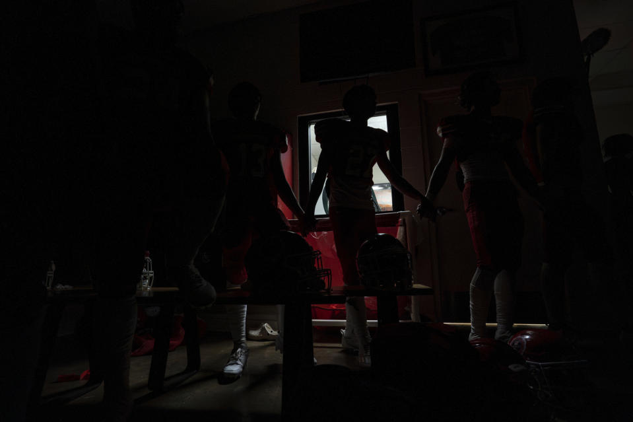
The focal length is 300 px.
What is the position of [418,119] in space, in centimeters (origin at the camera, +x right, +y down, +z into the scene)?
(115, -103, 339)

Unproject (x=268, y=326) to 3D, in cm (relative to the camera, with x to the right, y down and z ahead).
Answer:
(-47, 113, 295)

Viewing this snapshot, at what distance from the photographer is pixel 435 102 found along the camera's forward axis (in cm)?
346

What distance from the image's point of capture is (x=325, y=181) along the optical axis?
223 centimetres

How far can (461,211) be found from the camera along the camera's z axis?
10.5 feet

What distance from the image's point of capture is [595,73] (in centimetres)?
476

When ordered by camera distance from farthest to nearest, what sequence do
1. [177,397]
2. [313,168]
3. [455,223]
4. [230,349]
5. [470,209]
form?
1. [313,168]
2. [455,223]
3. [230,349]
4. [470,209]
5. [177,397]

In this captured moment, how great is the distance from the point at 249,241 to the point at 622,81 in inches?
250

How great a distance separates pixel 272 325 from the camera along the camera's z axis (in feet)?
10.7

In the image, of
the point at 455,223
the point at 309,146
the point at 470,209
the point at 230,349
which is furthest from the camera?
the point at 309,146

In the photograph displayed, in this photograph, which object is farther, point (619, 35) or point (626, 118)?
point (626, 118)

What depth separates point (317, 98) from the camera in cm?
377

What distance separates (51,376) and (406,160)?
351 centimetres

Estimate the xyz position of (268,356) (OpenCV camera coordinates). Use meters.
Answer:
(-0.37, 1.11, 2.28)

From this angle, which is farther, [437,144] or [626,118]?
[626,118]

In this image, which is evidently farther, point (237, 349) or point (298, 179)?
point (298, 179)

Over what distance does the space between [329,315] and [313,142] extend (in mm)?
2549

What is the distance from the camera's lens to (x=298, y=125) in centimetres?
383

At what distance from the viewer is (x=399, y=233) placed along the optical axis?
2.86 meters

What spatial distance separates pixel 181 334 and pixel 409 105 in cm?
336

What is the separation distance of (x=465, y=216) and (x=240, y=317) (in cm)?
247

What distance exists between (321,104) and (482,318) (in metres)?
2.90

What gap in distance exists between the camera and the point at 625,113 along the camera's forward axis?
510 cm
